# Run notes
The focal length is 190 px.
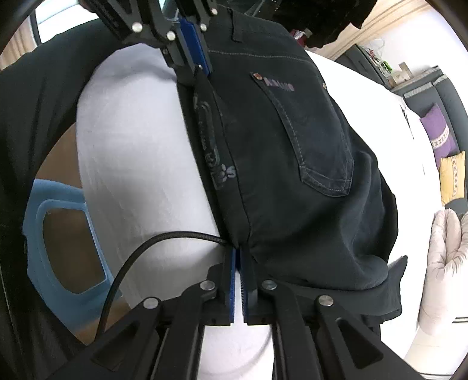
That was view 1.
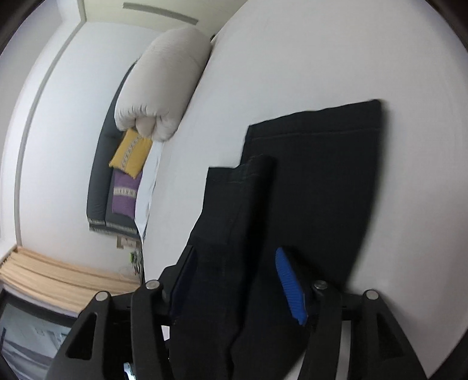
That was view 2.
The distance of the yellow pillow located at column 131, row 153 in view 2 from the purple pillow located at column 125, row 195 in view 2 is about 39.7 centimeters.
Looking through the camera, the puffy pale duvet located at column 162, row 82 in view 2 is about 75.0 centimeters away.
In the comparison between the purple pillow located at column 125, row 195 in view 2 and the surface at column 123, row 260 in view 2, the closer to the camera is the purple pillow located at column 125, row 195 in view 2.
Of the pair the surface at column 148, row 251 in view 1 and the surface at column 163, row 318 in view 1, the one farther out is the surface at column 148, row 251 in view 1.
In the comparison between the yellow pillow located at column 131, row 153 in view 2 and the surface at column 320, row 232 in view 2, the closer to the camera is the surface at column 320, row 232 in view 2.
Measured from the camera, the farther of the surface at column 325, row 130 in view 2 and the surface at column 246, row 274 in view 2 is the surface at column 246, row 274 in view 2.
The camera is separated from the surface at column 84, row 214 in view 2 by 156.6 centimeters.
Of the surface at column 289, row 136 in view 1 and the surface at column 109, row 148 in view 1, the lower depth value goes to the surface at column 109, row 148 in view 1.
